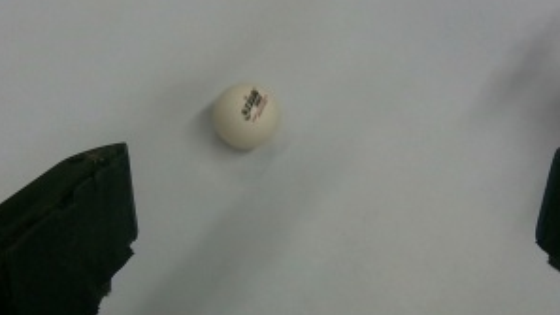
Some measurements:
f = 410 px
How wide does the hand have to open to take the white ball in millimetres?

37mm

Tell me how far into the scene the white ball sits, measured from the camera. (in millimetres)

230mm

